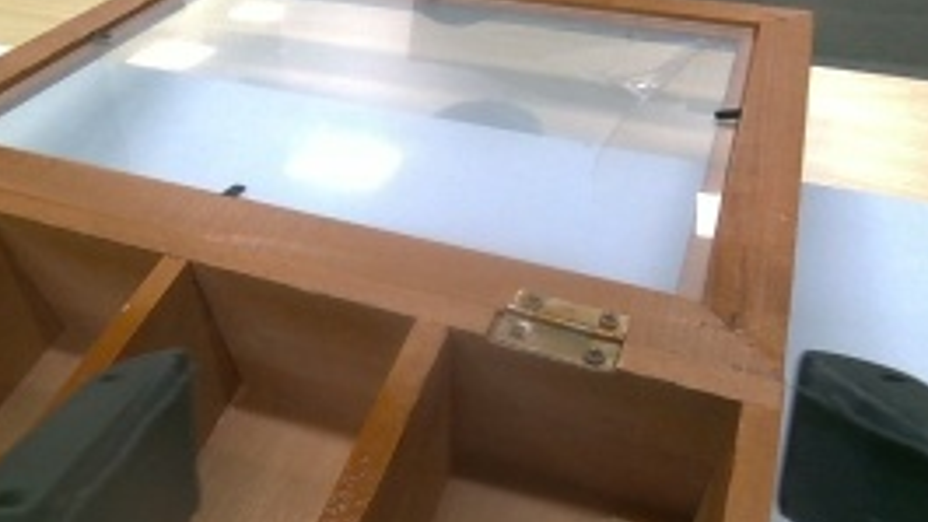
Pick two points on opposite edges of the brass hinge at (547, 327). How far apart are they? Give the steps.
Physical size ≈ 2.5 cm
Edges: (499, 315), (621, 346)
Apparent size = √((621 − 499)² + (346 − 315)²) = 126 px
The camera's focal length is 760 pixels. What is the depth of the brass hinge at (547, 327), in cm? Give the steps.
Distance from the camera = focal length × physical size ÷ apparent size = 760 × 2.5 ÷ 126 = 15.1 cm
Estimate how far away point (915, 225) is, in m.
0.23
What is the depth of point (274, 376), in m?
0.19
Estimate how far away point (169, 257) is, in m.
0.17
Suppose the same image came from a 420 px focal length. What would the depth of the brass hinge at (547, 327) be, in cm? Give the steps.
Distance from the camera = focal length × physical size ÷ apparent size = 420 × 2.5 ÷ 126 = 8.3 cm
